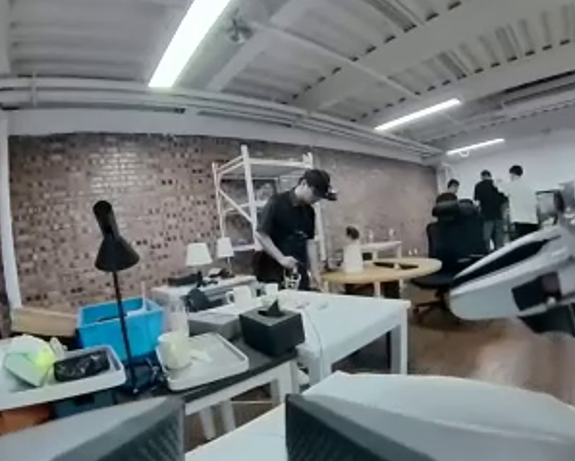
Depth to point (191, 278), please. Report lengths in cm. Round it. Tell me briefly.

The distance between the lens and point (191, 278) is 230 cm.

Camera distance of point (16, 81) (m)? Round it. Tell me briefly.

Point (16, 81) has a depth from the camera of 1.55 m.

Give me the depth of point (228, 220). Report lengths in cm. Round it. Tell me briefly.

From the lens, point (228, 220) is about 328 cm away.

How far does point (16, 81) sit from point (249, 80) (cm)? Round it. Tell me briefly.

The estimated distance from point (16, 81) to point (249, 80) is 243 cm.

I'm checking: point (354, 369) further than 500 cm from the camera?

No

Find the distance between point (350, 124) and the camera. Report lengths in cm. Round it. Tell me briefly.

The estimated depth of point (350, 124) from the camera is 423 cm.

